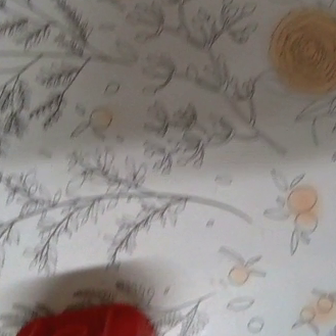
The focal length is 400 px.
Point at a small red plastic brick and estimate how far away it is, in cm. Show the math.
Position in the image: (85, 333)
Endpoints: (20, 330), (154, 330)
Size in the image = 154 − 20 = 134 px
True size ≈ 5.4 cm
Depth = focal length × true size / size in the image = 400 × 5.4 / 134 = 16.1 cm
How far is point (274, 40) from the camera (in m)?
0.175
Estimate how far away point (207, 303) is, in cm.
17.0
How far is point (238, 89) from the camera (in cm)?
17.4
